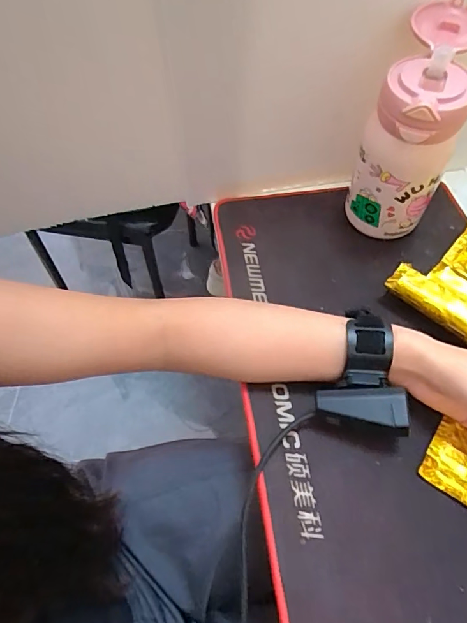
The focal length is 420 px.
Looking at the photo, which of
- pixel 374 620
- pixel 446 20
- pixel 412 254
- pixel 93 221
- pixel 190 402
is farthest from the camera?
pixel 190 402

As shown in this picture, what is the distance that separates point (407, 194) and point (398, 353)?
6.60 inches

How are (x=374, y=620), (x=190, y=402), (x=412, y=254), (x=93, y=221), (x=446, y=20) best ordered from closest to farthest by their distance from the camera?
(x=374, y=620) → (x=446, y=20) → (x=412, y=254) → (x=93, y=221) → (x=190, y=402)

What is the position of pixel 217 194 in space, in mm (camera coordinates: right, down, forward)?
(-18, -138, 487)

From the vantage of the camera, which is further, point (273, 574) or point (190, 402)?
point (190, 402)

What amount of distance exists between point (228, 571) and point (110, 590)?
0.105 m

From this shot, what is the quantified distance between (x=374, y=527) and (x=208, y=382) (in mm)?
859

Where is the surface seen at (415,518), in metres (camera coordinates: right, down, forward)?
(0.136, 0.155, 0.317)

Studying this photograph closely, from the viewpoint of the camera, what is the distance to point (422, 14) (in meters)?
0.362

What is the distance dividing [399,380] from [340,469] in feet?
0.284

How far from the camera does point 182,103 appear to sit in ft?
1.089

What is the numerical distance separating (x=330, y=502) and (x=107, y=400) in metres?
0.926

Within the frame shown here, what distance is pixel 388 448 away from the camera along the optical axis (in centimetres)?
34.3

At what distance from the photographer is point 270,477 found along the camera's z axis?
0.335 m

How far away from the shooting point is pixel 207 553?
15.97 inches

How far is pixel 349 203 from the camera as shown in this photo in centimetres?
46.6

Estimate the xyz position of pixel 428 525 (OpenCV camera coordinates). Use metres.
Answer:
(0.145, 0.158, 0.313)

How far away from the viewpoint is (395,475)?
0.333 metres

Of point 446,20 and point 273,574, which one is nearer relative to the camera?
point 273,574

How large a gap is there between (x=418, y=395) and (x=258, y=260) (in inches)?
8.43

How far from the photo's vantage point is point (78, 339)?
304 mm

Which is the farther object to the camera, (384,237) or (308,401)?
(384,237)

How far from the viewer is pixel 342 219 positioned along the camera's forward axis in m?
0.478
